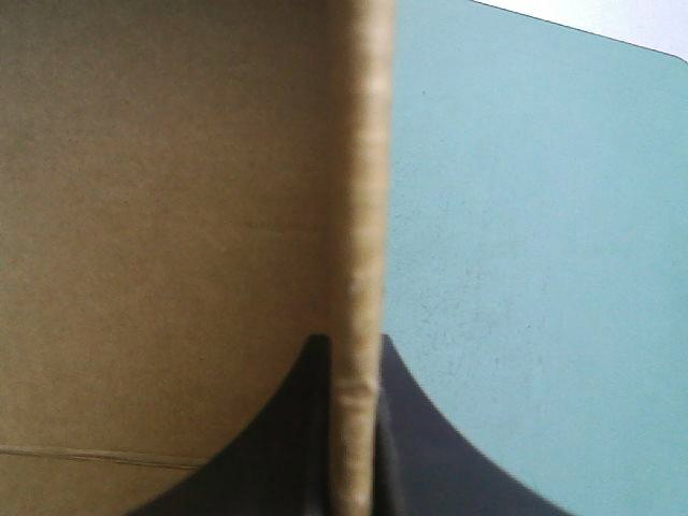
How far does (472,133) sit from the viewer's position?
0.53 meters

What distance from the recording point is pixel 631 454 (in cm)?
43.6

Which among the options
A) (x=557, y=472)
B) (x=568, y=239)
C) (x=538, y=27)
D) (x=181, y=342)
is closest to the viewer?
(x=181, y=342)

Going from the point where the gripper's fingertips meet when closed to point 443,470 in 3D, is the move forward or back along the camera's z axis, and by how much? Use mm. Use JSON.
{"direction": "back", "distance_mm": 53}

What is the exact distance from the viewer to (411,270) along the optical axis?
18.38 inches

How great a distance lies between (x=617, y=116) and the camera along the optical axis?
0.56m

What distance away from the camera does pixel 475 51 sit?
0.57m

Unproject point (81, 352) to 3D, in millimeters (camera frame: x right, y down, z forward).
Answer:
(-79, 36, 161)

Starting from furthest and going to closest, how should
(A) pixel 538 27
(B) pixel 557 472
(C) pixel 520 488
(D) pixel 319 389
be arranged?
(A) pixel 538 27, (B) pixel 557 472, (D) pixel 319 389, (C) pixel 520 488

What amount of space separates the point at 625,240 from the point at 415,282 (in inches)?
8.40

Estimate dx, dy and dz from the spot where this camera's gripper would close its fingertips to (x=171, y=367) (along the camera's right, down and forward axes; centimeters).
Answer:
(-5.4, 0.9, 4.2)

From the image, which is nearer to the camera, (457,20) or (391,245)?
(391,245)

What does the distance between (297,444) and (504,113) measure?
0.52 metres

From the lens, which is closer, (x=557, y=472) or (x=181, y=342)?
(x=181, y=342)

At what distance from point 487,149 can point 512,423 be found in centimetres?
25.3

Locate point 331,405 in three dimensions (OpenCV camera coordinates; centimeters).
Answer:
(-0.2, 3.0, 9.1)

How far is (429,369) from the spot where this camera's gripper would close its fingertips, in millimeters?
332

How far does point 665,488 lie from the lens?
43.0 cm

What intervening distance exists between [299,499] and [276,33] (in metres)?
0.12

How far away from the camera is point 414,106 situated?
1.743 ft

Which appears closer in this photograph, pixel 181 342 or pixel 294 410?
pixel 294 410

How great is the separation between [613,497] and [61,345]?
17.01 inches

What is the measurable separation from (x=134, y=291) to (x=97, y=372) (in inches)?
1.08

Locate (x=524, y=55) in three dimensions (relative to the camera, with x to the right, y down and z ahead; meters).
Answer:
(0.195, -0.192, 0.576)

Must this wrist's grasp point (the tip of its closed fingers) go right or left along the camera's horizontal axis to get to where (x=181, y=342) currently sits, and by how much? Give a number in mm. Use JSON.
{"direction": "left", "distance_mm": 51}

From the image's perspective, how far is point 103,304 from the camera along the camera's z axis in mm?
160

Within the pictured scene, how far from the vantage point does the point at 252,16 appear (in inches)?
5.88
